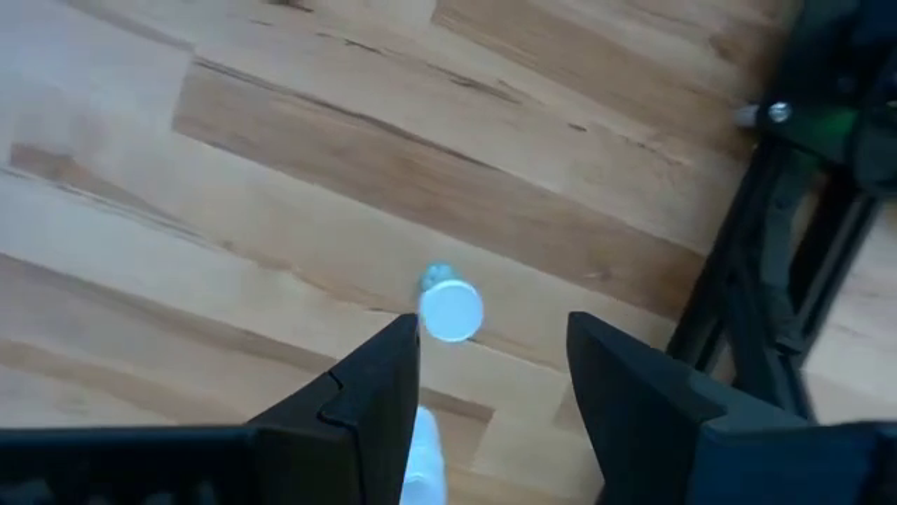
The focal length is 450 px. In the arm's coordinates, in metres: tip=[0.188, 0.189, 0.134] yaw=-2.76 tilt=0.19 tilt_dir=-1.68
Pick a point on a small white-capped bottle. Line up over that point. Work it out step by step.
Small white-capped bottle: at (449, 309)
Spot straight below the gripper: (453, 234)
Error right in the image ≈ -0.007 m
Error up in the image ≈ -0.022 m
Image right, in the arm's axes = (cos(yaw), sin(yaw)) = (cos(-2.76), sin(-2.76)) = (-0.928, -0.372)
Image up, in the arm's axes = (-sin(yaw), cos(yaw)) = (0.372, -0.928)
Move = error right × image right + error up × image up = -0.007 × (-0.928, -0.372) + (-0.022) × (0.372, -0.928) = (-0.002, 0.023) m
Goal = tip + move = (0.188, 0.189) + (-0.002, 0.023) = (0.186, 0.212) m
Length of the move = √((-0.002)² + 0.023²) = 0.023 m
Lined up already (within 0.02 m)? 0.023 ≥ 0.02, so no
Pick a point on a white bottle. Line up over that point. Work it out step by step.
White bottle: at (419, 460)
Spot straight below the gripper: (453, 234)
Error right in the image ≈ -0.020 m
Error up in the image ≈ -0.099 m
Image right, in the arm's axes = (cos(yaw), sin(yaw)) = (cos(-2.76), sin(-2.76)) = (-0.928, -0.372)
Image up, in the arm's axes = (-sin(yaw), cos(yaw)) = (0.372, -0.928)
Move = error right × image right + error up × image up = -0.020 × (-0.928, -0.372) + (-0.099) × (0.372, -0.928) = (-0.018, 0.099) m
Goal = tip + move = (0.188, 0.189) + (-0.018, 0.099) = (0.170, 0.288) m
Length of the move = √((-0.018)² + 0.099²) = 0.101 m
Lined up already (within 0.02 m)? 0.101 ≥ 0.02, so no
